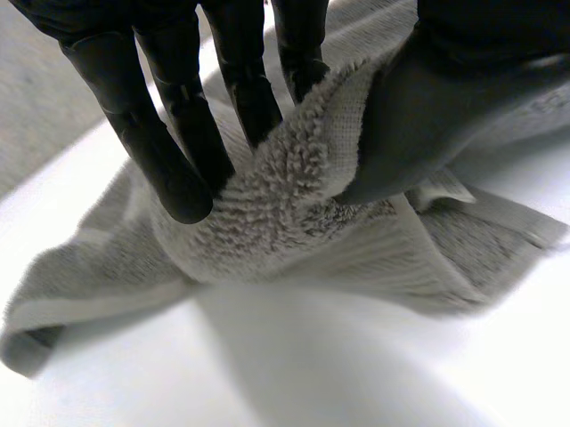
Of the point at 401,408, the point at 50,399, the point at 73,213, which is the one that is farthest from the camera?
the point at 73,213

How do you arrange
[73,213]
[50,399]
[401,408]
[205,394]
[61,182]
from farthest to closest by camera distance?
[61,182]
[73,213]
[50,399]
[205,394]
[401,408]

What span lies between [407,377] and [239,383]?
0.078 m

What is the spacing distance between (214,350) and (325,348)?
2.38 inches

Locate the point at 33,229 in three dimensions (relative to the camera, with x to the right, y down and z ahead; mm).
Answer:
(-283, 14, 388)

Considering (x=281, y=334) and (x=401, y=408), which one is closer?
(x=401, y=408)

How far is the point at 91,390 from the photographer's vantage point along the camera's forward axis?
198 millimetres

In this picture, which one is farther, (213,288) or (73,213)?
(73,213)

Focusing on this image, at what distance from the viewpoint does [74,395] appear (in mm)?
200

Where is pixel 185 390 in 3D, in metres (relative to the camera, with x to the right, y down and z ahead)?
(-0.050, 0.088, 0.175)

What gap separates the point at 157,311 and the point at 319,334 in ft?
0.321

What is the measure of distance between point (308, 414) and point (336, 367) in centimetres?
2.3

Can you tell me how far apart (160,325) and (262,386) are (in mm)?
80

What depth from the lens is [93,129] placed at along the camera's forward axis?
55.7cm

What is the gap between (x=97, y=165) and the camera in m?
0.438

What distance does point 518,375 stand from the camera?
0.433ft

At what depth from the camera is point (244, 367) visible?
171mm

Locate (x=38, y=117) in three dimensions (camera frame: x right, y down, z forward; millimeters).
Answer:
(-366, -146, 513)

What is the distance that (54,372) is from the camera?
0.218m

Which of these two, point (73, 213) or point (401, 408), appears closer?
point (401, 408)

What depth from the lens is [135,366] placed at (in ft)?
0.644

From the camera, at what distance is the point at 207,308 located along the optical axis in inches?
7.94
